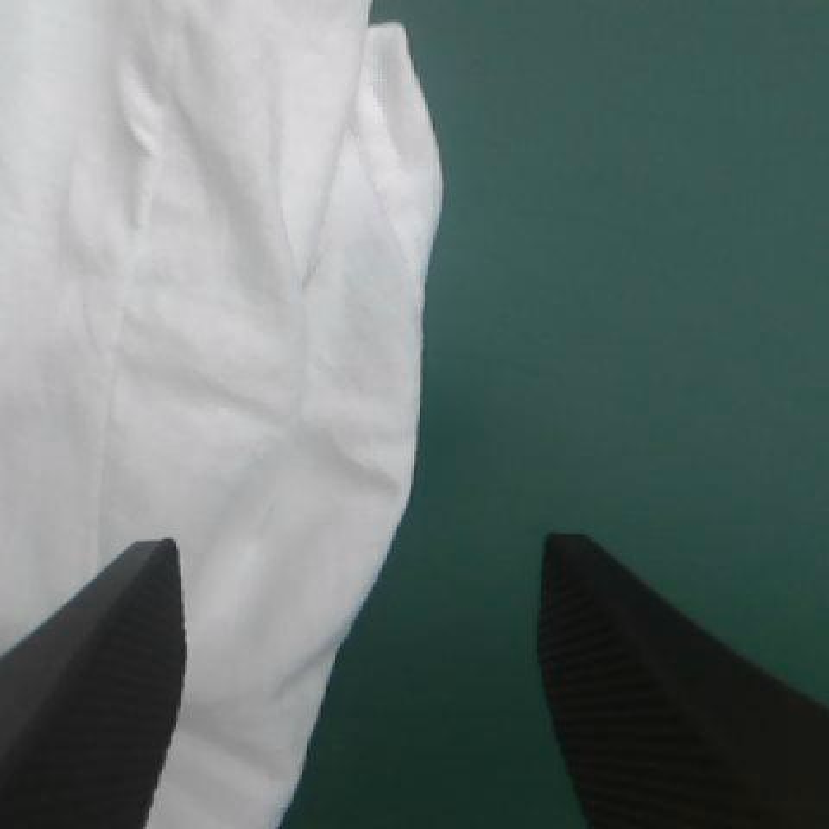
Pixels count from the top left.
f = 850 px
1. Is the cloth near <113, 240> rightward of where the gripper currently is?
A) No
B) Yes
A
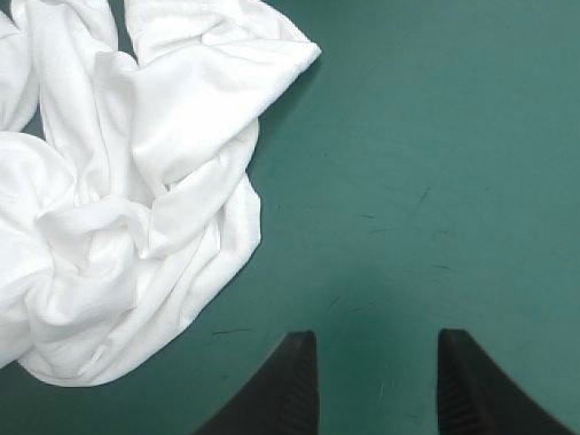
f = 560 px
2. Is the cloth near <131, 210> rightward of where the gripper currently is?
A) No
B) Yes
A
